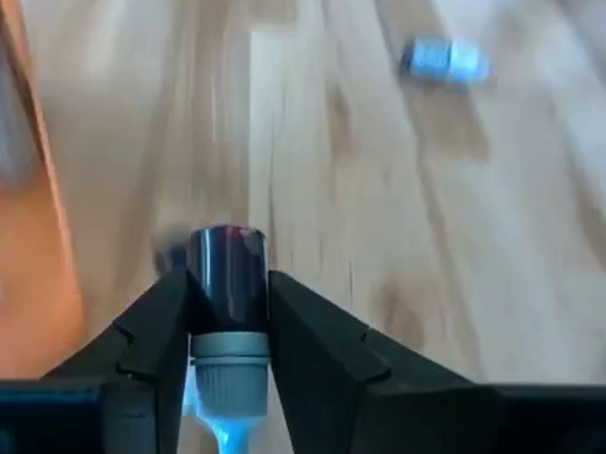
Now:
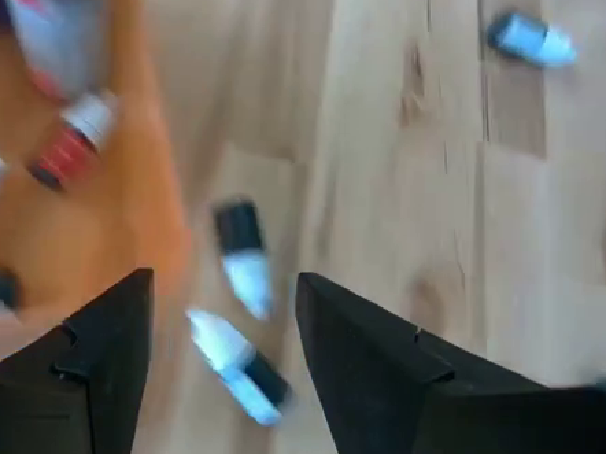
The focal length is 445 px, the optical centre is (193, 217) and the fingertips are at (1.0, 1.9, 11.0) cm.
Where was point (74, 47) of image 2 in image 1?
out of view
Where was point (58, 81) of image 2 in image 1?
out of view
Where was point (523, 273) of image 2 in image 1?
[500, 270]
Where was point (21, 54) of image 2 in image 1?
out of view
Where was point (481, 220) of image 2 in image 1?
[440, 226]
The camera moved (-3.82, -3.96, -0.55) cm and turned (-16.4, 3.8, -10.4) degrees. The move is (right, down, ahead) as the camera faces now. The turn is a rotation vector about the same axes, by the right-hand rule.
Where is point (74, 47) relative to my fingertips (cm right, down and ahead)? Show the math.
Match in image 1: out of view, so can't triangulate
Estimated depth ~ 16.4 cm
Right of the camera = (x - centre x) * depth / focal length = (74 - 193) * 16.4 / 445 = -4.4 cm
Down from the camera = (y - centre y) * depth / focal length = (47 - 217) * 16.4 / 445 = -6.3 cm
Offset = (right, down, depth) - fingertips = (-4.4, -6.3, 16.4) - (1.0, 1.9, 11.0) = (-5.4, -8.2, 5.4) cm
Between the fingers? no
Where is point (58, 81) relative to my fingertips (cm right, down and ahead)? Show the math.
Match in image 1: out of view, so can't triangulate
Estimated depth ~ 18.4 cm
Right of the camera = (x - centre x) * depth / focal length = (58 - 193) * 18.4 / 445 = -5.6 cm
Down from the camera = (y - centre y) * depth / focal length = (81 - 217) * 18.4 / 445 = -5.6 cm
Offset = (right, down, depth) - fingertips = (-5.6, -5.6, 18.4) - (1.0, 1.9, 11.0) = (-6.6, -7.5, 7.4) cm
Between the fingers? no
